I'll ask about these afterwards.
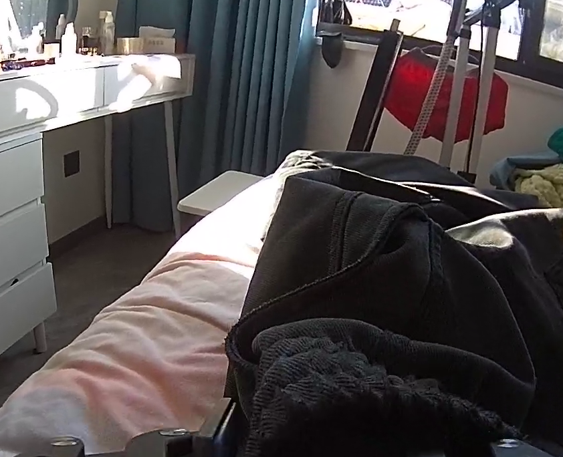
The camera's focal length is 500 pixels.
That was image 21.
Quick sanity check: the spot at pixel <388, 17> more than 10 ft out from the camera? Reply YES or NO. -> NO
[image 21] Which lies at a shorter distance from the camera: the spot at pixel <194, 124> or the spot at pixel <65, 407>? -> the spot at pixel <65, 407>
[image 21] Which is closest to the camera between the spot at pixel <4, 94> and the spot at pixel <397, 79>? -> the spot at pixel <4, 94>
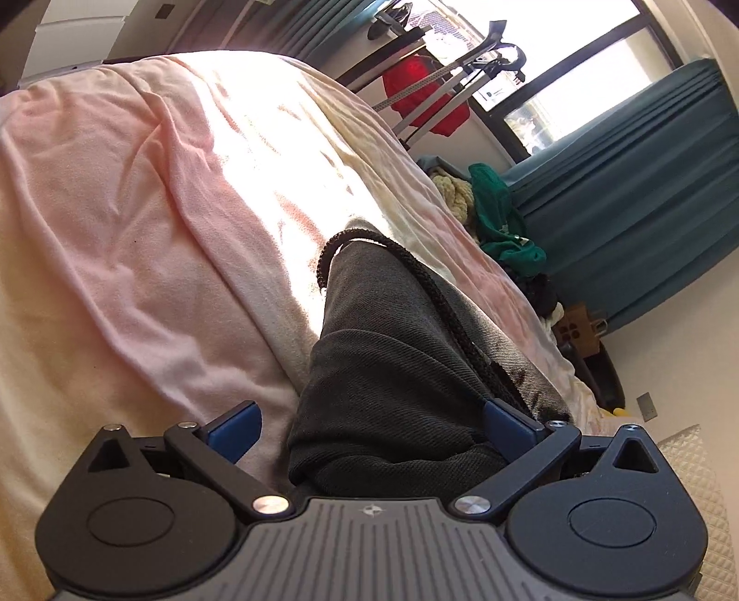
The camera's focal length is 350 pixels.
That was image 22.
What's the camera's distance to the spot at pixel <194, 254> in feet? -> 0.6 ft
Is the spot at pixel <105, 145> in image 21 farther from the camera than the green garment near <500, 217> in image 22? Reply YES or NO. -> YES
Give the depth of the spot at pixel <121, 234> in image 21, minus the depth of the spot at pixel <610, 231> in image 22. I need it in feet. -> 1.6 ft
